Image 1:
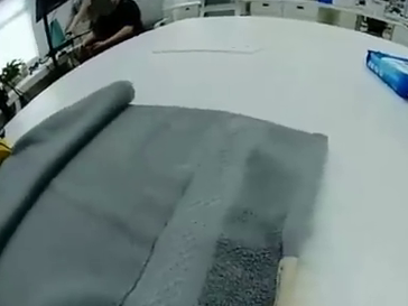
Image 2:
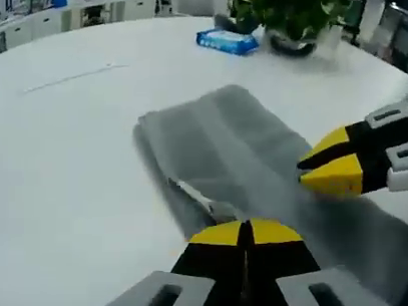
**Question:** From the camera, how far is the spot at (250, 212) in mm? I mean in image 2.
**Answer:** 176 mm

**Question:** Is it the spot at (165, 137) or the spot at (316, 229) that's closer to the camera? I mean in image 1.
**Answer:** the spot at (316, 229)

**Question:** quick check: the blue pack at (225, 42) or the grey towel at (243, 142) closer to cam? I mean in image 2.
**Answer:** the grey towel

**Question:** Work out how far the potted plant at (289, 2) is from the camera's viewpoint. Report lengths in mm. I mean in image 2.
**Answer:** 464 mm

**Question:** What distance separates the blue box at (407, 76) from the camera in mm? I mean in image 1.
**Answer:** 257 mm

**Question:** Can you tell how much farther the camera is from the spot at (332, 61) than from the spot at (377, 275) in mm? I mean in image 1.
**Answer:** 293 mm

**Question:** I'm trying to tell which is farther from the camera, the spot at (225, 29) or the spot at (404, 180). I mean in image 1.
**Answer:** the spot at (225, 29)

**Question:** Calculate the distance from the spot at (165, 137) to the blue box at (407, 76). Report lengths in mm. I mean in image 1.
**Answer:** 357 mm

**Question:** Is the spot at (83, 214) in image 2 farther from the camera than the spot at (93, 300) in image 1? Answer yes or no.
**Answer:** yes

